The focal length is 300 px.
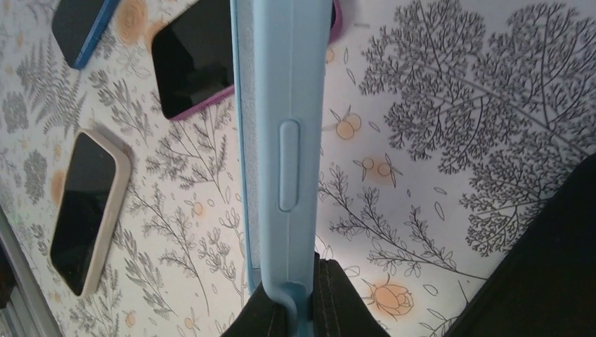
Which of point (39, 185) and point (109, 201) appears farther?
point (39, 185)

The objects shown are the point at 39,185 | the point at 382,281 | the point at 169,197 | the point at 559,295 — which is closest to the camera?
the point at 559,295

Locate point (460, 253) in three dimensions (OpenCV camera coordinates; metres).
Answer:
(0.075, 0.038, 0.140)

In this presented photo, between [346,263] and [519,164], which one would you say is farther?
[346,263]

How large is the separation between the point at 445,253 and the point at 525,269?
0.031 meters

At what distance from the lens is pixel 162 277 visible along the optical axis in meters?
0.242

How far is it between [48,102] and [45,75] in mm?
31

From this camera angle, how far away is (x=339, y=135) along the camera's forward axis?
16.7 cm

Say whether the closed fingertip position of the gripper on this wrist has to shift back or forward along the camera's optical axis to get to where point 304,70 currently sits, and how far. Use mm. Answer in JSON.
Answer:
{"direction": "back", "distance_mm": 48}

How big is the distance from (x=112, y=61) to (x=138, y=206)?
131 mm

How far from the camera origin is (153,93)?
24.1cm

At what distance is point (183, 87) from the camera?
0.214m

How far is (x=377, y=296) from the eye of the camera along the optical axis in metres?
0.159

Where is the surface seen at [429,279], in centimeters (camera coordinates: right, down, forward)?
(6.4, 5.3, 14.7)

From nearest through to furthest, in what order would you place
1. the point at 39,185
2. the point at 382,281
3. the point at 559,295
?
the point at 559,295, the point at 382,281, the point at 39,185

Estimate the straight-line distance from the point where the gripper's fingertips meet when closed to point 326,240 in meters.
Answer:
0.079

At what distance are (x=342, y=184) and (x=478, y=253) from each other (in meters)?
0.072

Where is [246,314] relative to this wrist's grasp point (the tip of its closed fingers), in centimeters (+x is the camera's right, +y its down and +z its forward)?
(-1.3, -0.4, -3.3)

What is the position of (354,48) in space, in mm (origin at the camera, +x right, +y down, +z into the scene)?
(30, -66, 162)

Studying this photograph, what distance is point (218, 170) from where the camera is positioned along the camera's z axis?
21.0 cm

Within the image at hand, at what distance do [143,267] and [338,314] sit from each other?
244 millimetres

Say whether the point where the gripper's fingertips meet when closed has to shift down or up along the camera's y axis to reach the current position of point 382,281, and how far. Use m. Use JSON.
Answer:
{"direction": "down", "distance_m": 0.024}

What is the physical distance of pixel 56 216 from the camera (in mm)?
321

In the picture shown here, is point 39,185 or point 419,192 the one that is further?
point 39,185

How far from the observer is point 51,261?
0.304 m

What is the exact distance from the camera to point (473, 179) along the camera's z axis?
13.7cm

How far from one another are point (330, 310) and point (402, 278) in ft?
0.340
